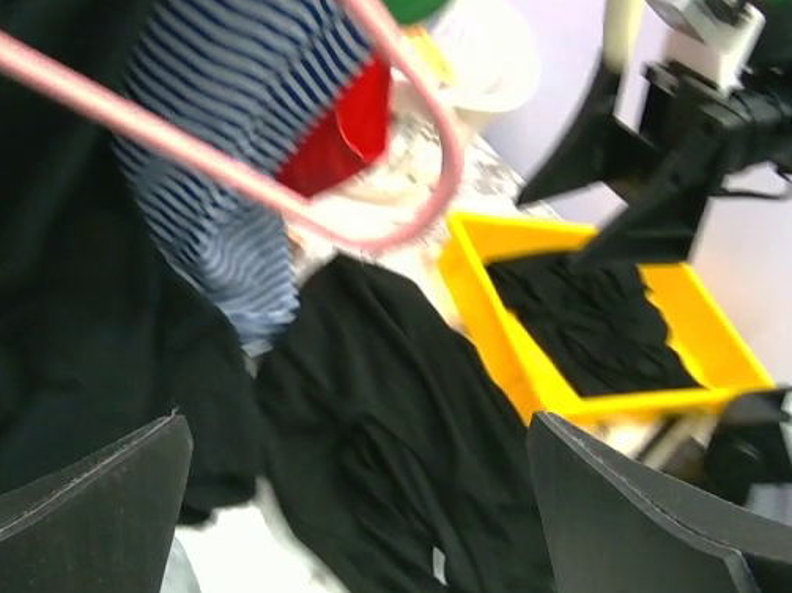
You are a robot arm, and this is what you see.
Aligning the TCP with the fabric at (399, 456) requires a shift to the right.
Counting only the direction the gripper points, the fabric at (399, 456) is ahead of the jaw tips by 15 cm.
